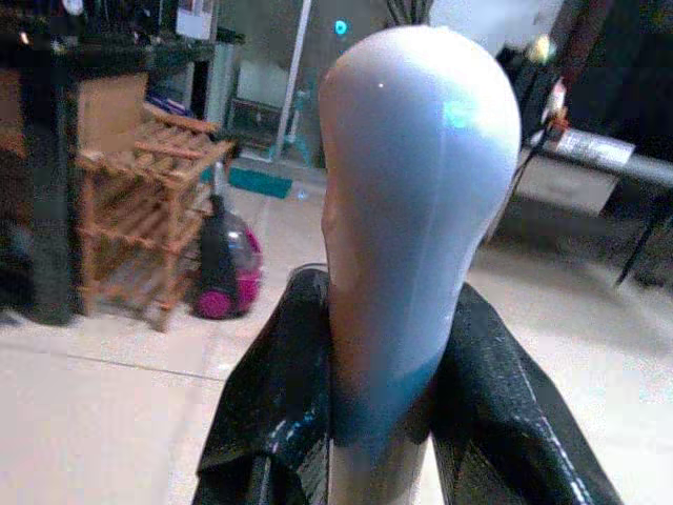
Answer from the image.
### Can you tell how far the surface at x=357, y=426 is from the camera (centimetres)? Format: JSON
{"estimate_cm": 7.1}

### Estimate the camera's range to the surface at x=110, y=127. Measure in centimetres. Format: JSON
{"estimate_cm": 108.0}

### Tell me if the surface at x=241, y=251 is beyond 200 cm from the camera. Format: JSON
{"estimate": false}

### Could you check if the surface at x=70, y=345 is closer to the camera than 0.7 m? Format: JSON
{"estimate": false}

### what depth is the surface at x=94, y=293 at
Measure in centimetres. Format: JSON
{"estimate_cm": 105.9}

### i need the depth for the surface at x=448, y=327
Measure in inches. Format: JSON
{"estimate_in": 2.6}

